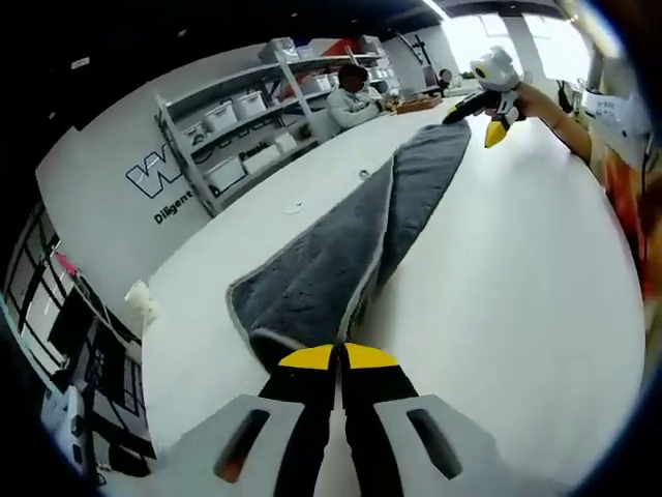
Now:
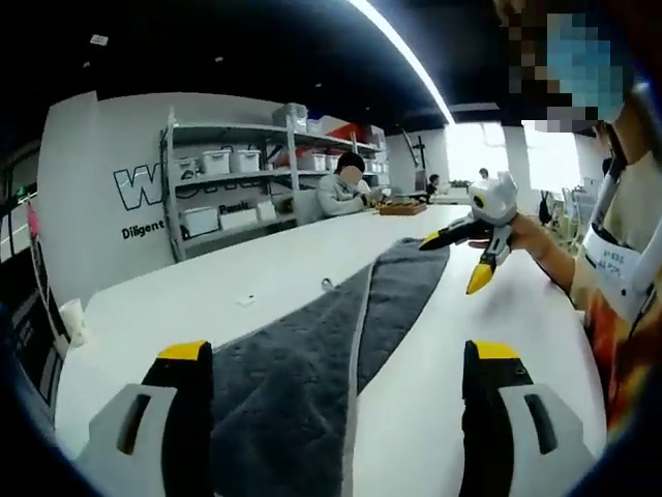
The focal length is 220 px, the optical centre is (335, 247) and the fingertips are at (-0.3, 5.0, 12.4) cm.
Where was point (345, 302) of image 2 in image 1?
[385, 181]
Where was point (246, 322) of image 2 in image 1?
[300, 224]
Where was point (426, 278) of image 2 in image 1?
[452, 151]
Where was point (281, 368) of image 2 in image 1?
[336, 238]
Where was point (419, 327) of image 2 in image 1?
[455, 188]
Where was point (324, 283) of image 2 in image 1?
[361, 174]
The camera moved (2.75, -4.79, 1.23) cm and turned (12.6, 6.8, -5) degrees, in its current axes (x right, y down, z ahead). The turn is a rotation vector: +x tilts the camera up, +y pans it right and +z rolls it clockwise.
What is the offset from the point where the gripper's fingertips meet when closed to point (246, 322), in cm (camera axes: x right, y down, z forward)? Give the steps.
Match in image 1: (300, 224)
Lens distortion: too large to triangulate
Depth by eye ≈ 30.6 cm
Right of the camera ≈ -13.7 cm
Down from the camera ≈ 11.5 cm
From the fingertips = (right, down, depth) - fingertips = (-13.7, 11.5, 30.6) - (-0.3, 5.0, 12.4) = (-13.4, 6.5, 18.2) cm
Between the fingers? no
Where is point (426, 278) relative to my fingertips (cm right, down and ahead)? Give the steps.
Match in image 1: (452, 151)
Lens distortion: too large to triangulate
Depth by eye ≈ 28.5 cm
Right of the camera ≈ 12.7 cm
Down from the camera ≈ 4.2 cm
From the fingertips = (right, down, depth) - fingertips = (12.7, 4.2, 28.5) - (-0.3, 5.0, 12.4) = (13.0, -0.8, 16.1) cm
Between the fingers? no
